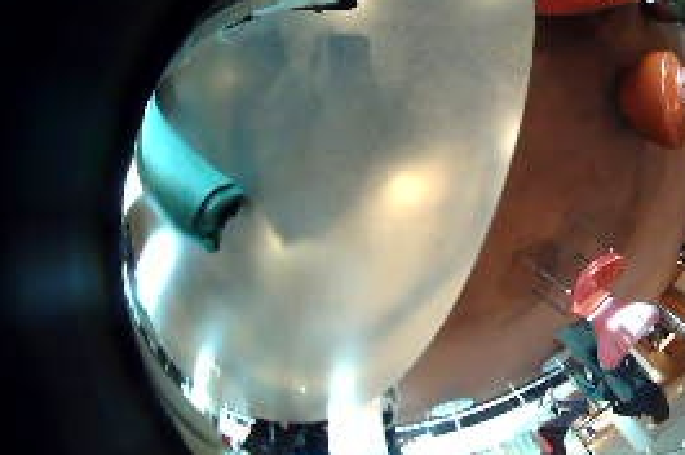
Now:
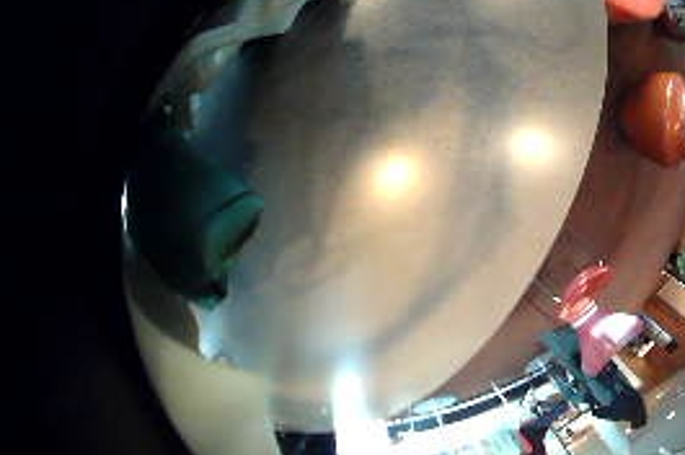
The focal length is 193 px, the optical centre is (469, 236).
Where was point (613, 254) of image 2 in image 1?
[625, 244]
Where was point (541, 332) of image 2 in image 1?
[557, 329]
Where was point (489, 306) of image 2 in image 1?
[435, 257]
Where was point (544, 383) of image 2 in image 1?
[562, 383]
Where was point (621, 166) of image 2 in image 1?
[625, 151]
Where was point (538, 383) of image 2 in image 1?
[557, 383]
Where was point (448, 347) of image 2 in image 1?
[400, 310]
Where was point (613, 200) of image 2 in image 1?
[620, 187]
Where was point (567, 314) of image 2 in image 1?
[581, 307]
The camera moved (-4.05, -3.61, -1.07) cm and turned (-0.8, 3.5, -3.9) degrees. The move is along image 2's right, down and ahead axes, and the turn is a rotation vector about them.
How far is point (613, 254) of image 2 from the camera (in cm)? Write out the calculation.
Match in image 1: (625, 244)
Lens distortion: too large to triangulate
Estimated depth ≈ 185.1 cm
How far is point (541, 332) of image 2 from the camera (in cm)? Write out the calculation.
Match in image 1: (557, 329)
Lens distortion: too large to triangulate
Estimated depth ≈ 200.9 cm
